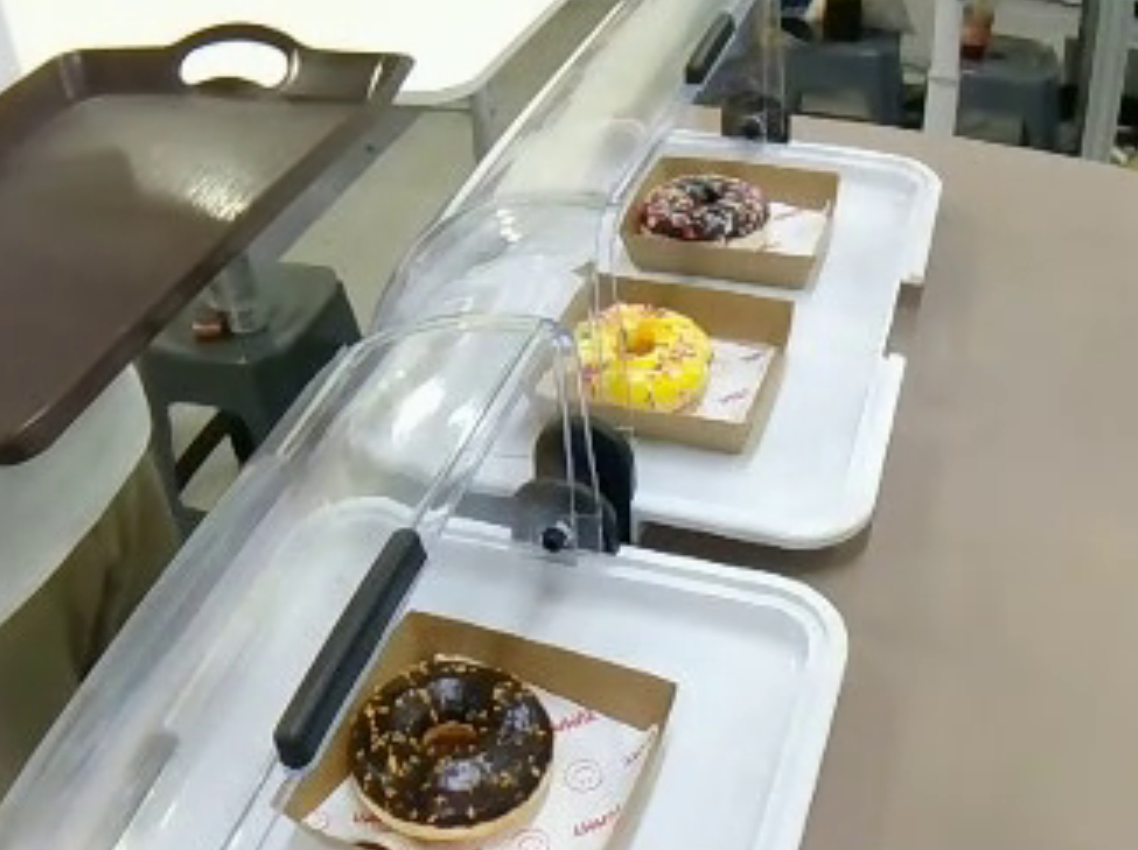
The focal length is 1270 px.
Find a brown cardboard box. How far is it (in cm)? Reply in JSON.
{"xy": [614, 690], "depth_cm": 59.3}
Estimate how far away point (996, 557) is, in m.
0.670
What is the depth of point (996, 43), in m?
2.378
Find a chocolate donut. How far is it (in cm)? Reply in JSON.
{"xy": [453, 743], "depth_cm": 56.3}
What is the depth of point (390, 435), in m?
0.478
